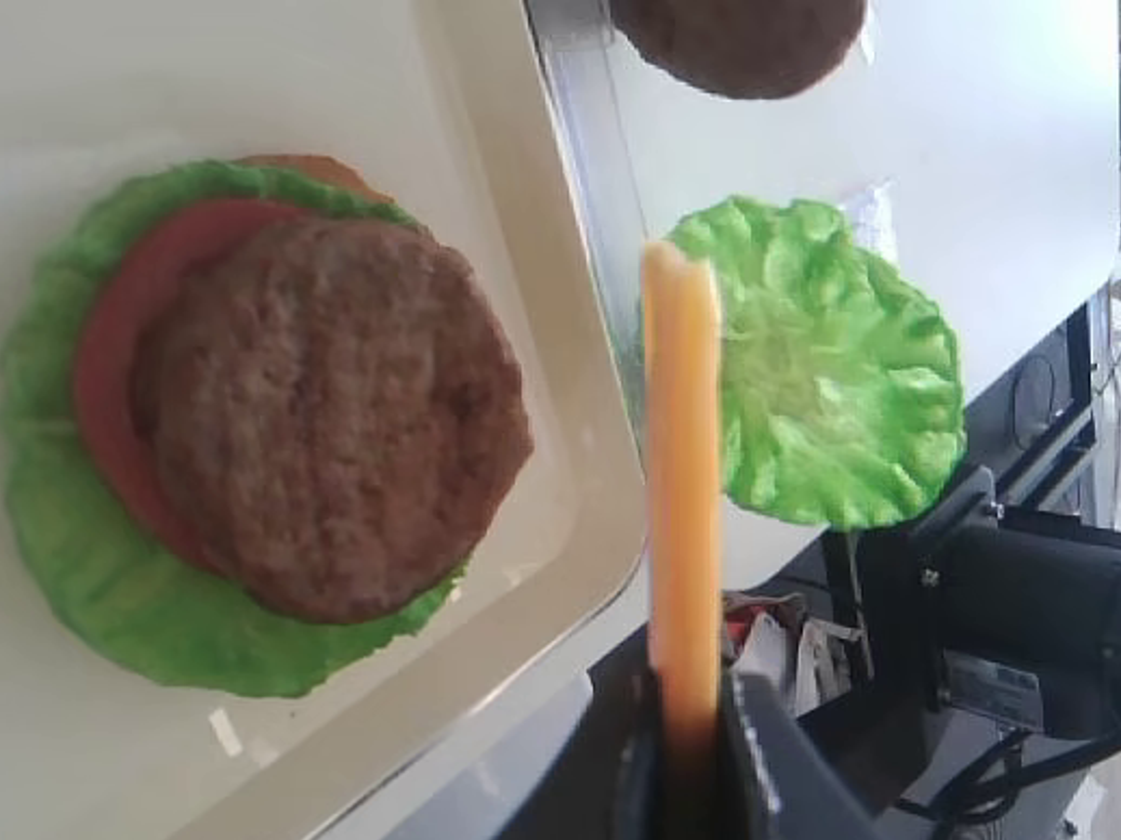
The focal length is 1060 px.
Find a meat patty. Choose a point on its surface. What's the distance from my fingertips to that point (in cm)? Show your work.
Where the fingertips would meet: pixel (686, 718), depth ≈ 12.1 cm
Meat patty: pixel (336, 416), depth ≈ 22.9 cm
Forward = object depth - fingertip depth = 22.9 - 12.1 = 10.8 cm
Right of the fingertips ≈ -7.5 cm
Down from the fingertips ≈ -4.0 cm
Total distance = √(forward² + right² + down²) = √(10.8² + (-7.5)² + (-4.0)²) = 13.7 cm
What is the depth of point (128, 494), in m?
0.213
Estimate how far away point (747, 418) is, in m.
0.366
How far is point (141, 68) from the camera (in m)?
0.230
